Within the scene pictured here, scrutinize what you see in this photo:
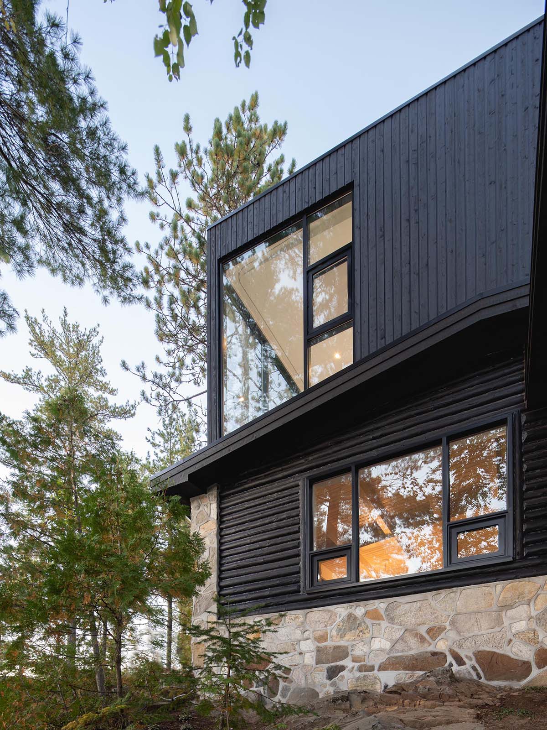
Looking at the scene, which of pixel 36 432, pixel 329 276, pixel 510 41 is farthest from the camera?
pixel 36 432

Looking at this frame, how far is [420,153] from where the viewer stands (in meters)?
7.87

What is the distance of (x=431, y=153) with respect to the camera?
7.75 metres

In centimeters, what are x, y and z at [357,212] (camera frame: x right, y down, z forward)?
(98, -178, 845)

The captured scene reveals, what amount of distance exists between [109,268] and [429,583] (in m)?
4.26

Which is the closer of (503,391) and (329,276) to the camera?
(503,391)

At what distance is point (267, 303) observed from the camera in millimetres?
9477

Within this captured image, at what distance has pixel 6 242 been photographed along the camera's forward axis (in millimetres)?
6781

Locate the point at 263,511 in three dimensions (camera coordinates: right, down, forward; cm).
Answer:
(-12, 177, 876)

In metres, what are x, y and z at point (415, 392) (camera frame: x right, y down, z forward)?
(1.41, 0.27, 7.18)

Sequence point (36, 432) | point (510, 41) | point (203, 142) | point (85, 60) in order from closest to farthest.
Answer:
1. point (85, 60)
2. point (510, 41)
3. point (36, 432)
4. point (203, 142)

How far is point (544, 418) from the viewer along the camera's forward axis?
19.9 ft

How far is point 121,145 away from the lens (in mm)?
6688

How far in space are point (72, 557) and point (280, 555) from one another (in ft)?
9.72

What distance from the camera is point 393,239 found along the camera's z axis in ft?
25.9

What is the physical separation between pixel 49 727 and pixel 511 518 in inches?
167

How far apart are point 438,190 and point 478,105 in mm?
922

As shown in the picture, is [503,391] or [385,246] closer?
[503,391]

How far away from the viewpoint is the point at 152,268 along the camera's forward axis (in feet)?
58.5

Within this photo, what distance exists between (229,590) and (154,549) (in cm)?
288

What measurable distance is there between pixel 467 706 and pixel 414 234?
4.57 m

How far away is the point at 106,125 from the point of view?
6496mm
